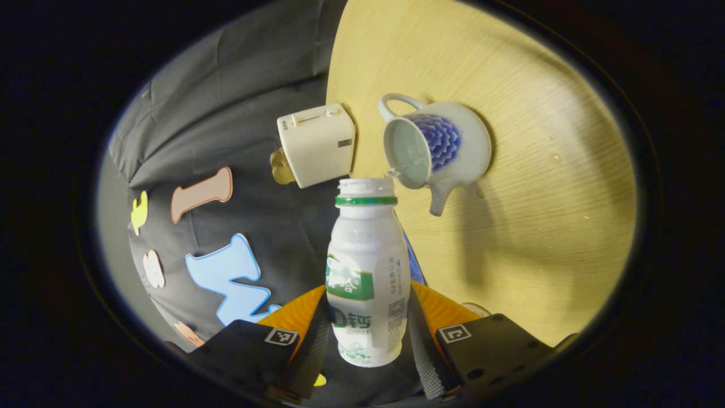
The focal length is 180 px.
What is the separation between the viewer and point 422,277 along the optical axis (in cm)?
34.2

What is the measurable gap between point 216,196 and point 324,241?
411 millimetres

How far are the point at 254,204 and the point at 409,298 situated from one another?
1.757 feet

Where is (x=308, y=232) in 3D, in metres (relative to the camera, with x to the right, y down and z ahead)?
(-0.160, 0.085, 0.504)

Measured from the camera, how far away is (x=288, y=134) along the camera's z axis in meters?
0.32

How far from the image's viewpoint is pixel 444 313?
7.6 centimetres

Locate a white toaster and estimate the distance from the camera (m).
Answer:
(317, 144), 0.351 m

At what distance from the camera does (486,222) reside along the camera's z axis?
0.519ft

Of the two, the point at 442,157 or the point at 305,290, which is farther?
the point at 305,290

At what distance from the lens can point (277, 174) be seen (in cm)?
43.0

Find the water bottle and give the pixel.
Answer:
(367,277)

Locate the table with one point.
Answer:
(538, 226)

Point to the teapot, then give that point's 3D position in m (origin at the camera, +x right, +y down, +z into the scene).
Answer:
[436,144], at (0.046, -0.045, 0.102)

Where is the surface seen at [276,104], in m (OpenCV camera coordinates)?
(-0.271, -0.361, 0.429)

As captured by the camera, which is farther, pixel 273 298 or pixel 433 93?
pixel 273 298

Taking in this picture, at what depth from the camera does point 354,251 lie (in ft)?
0.30

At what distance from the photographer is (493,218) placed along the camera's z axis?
0.486ft

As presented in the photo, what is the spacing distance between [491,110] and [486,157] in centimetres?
5.0

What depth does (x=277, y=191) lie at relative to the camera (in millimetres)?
512

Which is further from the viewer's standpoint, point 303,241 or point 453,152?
point 303,241

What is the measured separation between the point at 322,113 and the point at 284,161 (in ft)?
0.53
